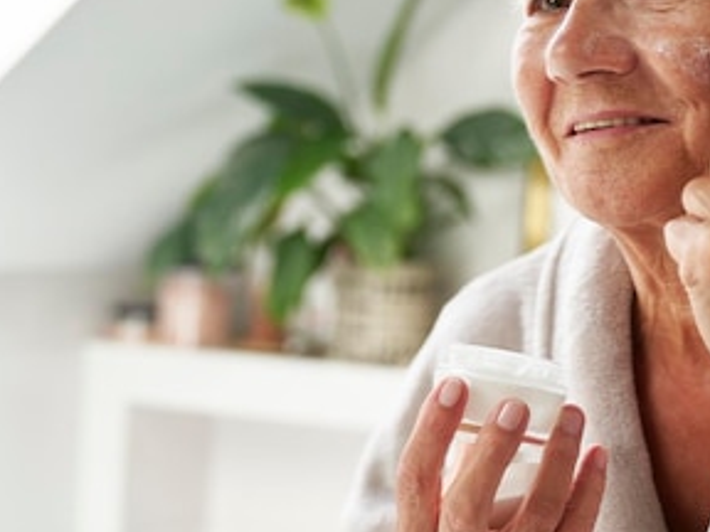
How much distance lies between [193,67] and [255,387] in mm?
550

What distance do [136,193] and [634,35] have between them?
1.77 meters

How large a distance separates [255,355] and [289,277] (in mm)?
156

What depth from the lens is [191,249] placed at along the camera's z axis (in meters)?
2.87

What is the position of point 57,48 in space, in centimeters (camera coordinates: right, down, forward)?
(-44, -33, 238)

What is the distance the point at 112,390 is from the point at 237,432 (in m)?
0.32

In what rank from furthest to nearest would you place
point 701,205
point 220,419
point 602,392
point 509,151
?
point 220,419 > point 509,151 > point 602,392 > point 701,205

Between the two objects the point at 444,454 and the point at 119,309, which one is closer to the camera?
the point at 444,454

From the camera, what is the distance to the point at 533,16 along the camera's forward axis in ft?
4.14

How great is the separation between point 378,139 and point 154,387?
0.59 meters

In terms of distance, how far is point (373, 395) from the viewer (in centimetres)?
257

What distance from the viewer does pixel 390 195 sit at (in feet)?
8.23

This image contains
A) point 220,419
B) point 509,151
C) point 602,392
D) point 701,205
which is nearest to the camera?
point 701,205

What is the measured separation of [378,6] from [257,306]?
1.96ft

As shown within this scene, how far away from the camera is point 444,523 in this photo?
1.15 meters

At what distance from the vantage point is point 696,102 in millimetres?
1175

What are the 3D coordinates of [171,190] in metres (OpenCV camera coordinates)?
(-0.34, -0.14, 2.92)

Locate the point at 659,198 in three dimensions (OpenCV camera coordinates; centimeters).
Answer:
(23, -5, 119)

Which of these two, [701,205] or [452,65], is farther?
[452,65]

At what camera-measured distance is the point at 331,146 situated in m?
2.56

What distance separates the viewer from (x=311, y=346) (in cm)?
278

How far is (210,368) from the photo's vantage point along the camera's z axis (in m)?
2.73

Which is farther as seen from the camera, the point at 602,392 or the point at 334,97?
the point at 334,97
